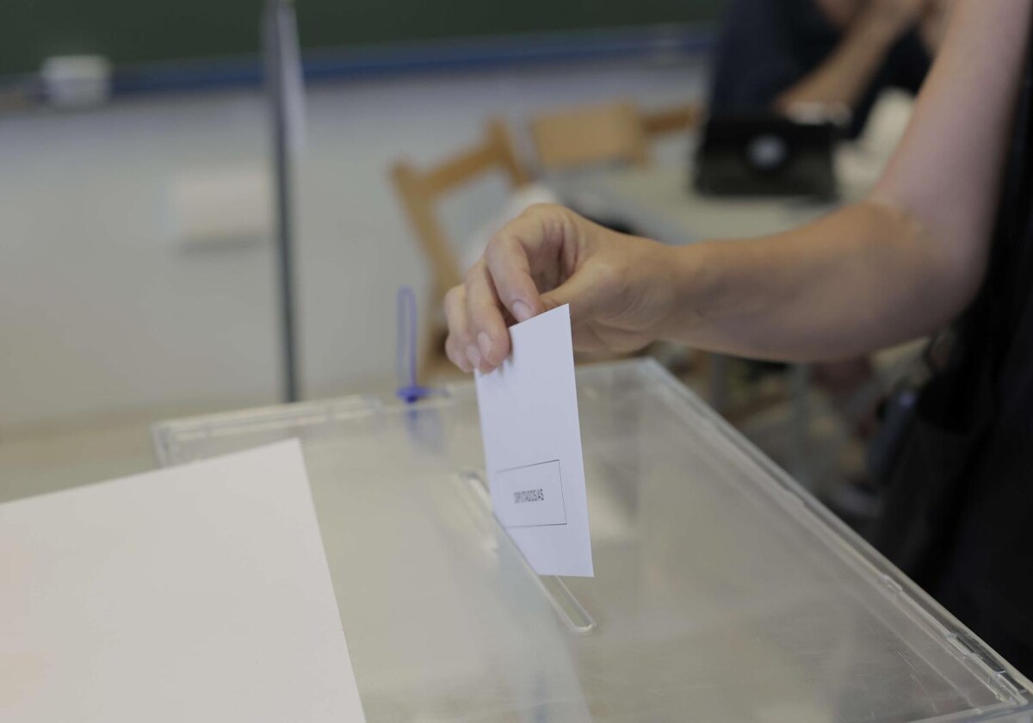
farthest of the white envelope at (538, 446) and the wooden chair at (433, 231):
The wooden chair.
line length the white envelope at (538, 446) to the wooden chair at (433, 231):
1.636 meters.
